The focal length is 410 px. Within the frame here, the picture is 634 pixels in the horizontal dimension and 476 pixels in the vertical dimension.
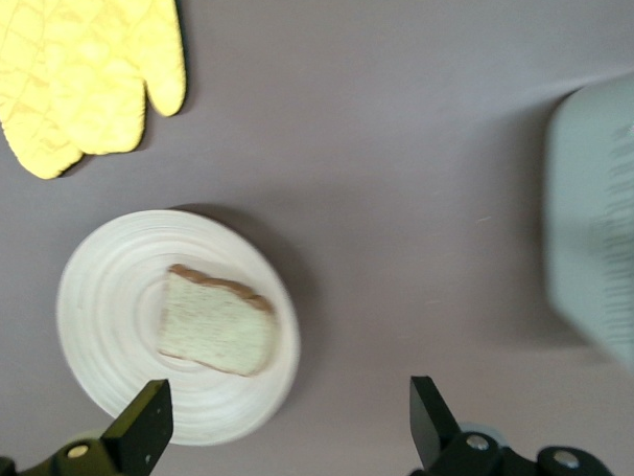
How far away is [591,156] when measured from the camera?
33.0cm

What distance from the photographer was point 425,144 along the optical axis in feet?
1.42

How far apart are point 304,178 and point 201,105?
14.3cm

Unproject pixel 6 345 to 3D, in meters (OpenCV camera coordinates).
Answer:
(-0.435, 0.151, 0.562)

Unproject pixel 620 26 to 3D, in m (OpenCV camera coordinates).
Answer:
(0.293, -0.204, 0.387)

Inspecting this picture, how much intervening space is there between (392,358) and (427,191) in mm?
205

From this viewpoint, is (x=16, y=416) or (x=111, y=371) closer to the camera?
(x=111, y=371)

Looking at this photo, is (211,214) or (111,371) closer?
(211,214)

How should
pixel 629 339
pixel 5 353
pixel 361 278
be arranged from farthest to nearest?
pixel 5 353 → pixel 361 278 → pixel 629 339

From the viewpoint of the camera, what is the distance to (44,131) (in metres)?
0.47

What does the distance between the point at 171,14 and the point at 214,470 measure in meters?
0.58

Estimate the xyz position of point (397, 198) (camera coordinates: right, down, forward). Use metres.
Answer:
(0.089, -0.044, 0.450)

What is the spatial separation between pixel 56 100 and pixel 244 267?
0.917 ft

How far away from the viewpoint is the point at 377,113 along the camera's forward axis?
0.43 metres

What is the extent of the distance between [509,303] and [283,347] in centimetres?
26.4

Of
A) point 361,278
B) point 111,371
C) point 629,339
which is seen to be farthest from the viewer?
point 111,371

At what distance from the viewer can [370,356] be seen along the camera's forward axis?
1.628 feet

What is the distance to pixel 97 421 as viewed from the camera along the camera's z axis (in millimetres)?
573

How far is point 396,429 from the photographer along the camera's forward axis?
51.3 centimetres

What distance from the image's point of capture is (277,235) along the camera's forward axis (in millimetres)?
480

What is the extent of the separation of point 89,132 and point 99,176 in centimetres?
5.7

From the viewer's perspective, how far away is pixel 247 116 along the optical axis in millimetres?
452

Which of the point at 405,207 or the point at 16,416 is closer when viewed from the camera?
the point at 405,207
